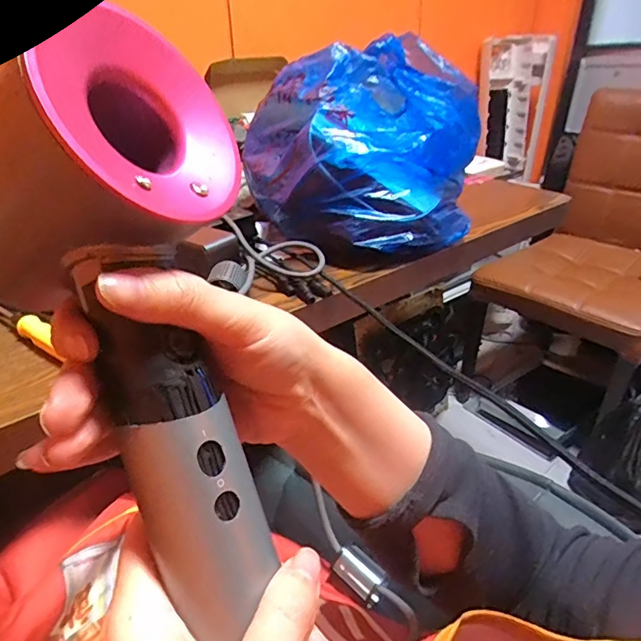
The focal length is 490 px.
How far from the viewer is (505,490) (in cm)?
28.0

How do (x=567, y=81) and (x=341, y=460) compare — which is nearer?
(x=341, y=460)

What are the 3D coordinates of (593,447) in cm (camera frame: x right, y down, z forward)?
(68.0, 31.8, 122.2)

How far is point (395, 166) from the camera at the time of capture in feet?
1.90

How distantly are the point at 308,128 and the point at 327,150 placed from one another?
4.0cm

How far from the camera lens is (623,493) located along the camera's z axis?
107.1cm

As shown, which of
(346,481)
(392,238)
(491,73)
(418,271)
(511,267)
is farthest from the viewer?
(491,73)

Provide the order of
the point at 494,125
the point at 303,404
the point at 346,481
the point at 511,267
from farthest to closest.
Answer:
the point at 494,125 > the point at 511,267 > the point at 346,481 > the point at 303,404

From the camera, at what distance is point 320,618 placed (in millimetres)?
311

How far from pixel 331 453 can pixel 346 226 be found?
0.38 meters

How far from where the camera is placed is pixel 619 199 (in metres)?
1.25

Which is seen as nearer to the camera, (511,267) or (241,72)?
(241,72)

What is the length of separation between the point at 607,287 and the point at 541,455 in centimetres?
46.9

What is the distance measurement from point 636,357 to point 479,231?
0.69 metres

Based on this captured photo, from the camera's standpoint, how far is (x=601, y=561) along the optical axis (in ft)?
0.85

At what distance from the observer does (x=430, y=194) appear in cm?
59.5

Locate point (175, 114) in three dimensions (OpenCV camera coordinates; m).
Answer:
(-0.054, -0.077, 0.182)

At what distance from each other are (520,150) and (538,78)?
221 mm

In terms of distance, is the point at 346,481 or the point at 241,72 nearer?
the point at 346,481

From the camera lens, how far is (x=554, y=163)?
162.3 cm

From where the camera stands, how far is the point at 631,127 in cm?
129.4

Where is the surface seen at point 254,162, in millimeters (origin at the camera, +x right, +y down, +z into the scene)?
(-88, -210, 651)

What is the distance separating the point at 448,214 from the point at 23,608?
0.57 meters
